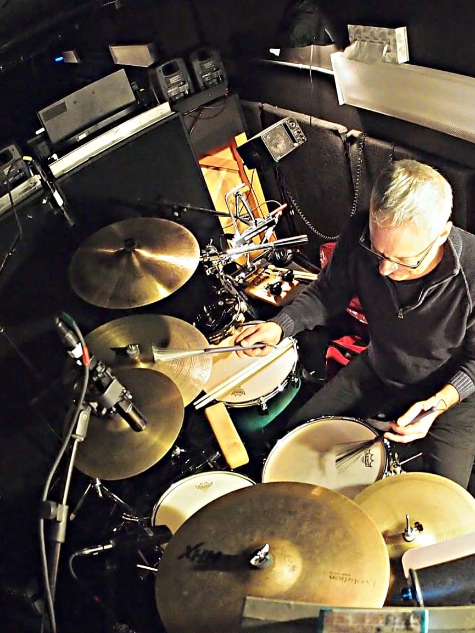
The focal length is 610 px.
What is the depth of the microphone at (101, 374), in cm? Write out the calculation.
Opposite edges: (54, 318), (143, 430)
Real span across the view ~ 42.1 cm
Span in pixels = sqrt((143 - 54)**2 + (430 - 318)**2) = 143 px
Depth = focal length * real span / span in pixels = 610 * 42.1 / 143 = 179.6 cm
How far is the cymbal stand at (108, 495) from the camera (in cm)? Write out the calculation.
Opposite edges: (69, 515), (145, 520)
Real span across the view ~ 29.3 cm
Span in pixels = sqrt((145 - 69)**2 + (520 - 515)**2) = 76 px
Depth = focal length * real span / span in pixels = 610 * 29.3 / 76 = 235.2 cm
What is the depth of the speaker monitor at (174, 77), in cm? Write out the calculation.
Opposite edges: (164, 62), (179, 99)
Real span across the view ~ 19.8 cm
Span in pixels = sqrt((179 - 164)**2 + (99 - 62)**2) = 40 px
Depth = focal length * real span / span in pixels = 610 * 19.8 / 40 = 301.9 cm
